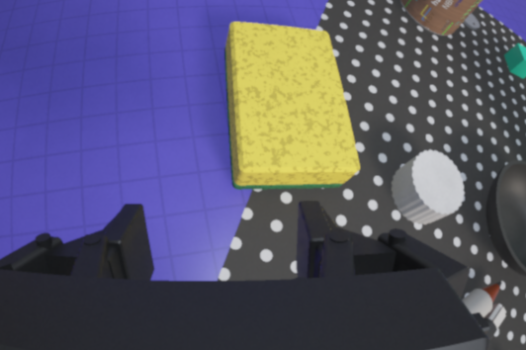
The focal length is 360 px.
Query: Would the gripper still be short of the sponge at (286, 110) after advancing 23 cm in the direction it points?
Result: no
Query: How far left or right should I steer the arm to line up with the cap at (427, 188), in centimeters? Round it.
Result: 11 cm right
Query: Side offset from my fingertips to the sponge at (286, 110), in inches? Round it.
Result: 1 in right
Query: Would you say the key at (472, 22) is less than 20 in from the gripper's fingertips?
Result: yes
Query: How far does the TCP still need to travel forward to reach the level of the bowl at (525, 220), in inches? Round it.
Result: 4 in
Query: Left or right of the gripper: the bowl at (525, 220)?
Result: right
